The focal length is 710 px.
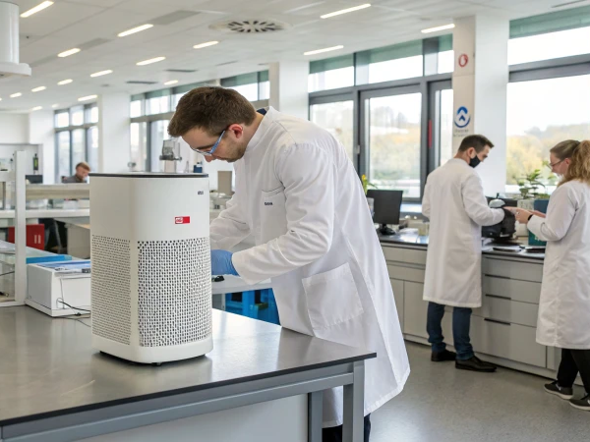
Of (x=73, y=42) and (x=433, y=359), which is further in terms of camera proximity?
(x=73, y=42)

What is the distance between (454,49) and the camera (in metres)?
6.41

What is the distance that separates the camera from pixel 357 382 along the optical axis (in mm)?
1803

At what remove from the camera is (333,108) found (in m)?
9.27

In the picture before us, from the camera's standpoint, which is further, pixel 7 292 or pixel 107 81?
pixel 107 81

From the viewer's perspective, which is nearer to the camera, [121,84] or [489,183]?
[489,183]

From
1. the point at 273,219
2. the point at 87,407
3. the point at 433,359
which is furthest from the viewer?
the point at 433,359

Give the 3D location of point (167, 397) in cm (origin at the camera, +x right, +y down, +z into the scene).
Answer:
(-27, 37, 150)

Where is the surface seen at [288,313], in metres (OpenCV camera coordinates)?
(-0.02, 0.27, 2.04)

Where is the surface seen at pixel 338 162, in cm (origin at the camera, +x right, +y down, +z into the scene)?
(12, -16, 195)

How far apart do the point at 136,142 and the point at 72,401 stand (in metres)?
13.4

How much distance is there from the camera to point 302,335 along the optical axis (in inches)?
78.7

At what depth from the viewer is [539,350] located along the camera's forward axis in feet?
14.1

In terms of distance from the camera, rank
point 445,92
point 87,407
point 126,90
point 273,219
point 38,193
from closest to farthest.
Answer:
point 87,407 → point 273,219 → point 38,193 → point 445,92 → point 126,90

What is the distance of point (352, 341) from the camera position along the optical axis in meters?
2.03

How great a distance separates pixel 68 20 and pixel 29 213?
220 centimetres

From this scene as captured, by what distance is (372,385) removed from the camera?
6.64 feet

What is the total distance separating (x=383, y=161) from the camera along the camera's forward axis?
8.57 m

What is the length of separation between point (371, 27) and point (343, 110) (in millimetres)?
2144

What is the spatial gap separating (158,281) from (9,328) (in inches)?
31.0

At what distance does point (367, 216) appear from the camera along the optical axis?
203 centimetres

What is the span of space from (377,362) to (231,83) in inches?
377

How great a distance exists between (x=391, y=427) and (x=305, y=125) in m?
2.12
